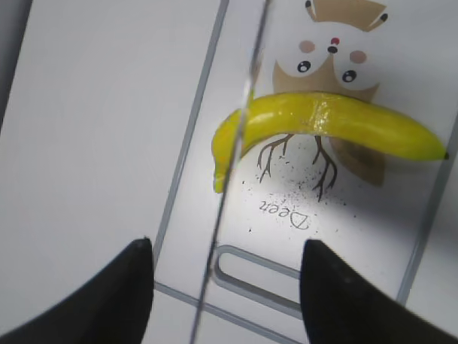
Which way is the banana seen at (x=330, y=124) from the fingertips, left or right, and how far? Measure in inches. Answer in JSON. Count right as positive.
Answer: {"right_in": 3.3}
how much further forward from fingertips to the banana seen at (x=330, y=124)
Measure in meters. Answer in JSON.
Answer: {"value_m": 0.184}
